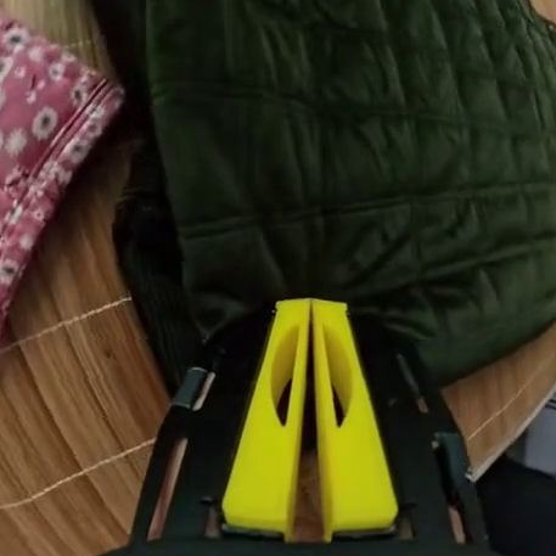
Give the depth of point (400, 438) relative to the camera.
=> Looks like 69 mm.
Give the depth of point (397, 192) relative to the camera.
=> Looks like 155 mm.
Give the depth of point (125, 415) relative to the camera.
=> Looks like 134 mm.
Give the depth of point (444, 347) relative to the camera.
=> Looks like 174 mm.
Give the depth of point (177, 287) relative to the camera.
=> Looks like 134 mm.
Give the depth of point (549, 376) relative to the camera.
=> Looks like 290 mm.
